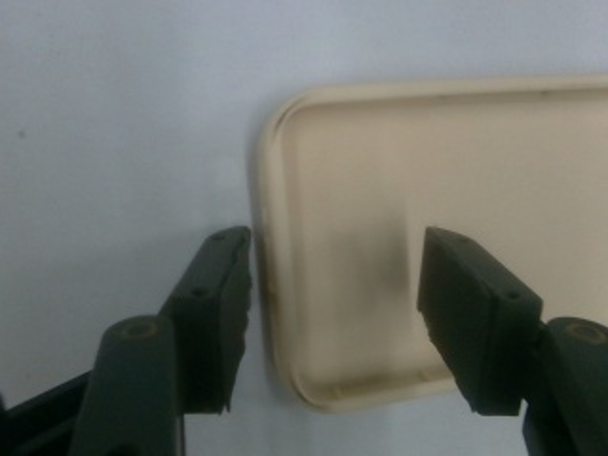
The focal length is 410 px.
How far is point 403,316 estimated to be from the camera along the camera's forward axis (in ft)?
0.389

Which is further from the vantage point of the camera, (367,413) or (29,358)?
(367,413)

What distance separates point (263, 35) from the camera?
0.335ft

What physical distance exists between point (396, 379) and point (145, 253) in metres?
0.079

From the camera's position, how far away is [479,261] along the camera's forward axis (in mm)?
78

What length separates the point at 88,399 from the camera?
0.160ft

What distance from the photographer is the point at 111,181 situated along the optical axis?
0.324 ft

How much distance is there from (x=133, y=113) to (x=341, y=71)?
53mm

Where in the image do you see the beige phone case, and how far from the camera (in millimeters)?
(502, 219), 121 millimeters

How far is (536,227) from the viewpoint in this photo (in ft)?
0.406

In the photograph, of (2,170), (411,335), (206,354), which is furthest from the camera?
(411,335)

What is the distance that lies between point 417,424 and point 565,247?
0.070 m

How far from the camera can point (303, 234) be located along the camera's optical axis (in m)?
0.109

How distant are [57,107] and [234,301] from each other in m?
0.064

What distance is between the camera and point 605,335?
2.47 inches

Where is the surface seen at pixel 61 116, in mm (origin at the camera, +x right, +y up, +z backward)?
(-56, 26, -95)

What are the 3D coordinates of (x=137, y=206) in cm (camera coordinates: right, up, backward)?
(-4.1, 0.5, -10.1)

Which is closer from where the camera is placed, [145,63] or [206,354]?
[206,354]
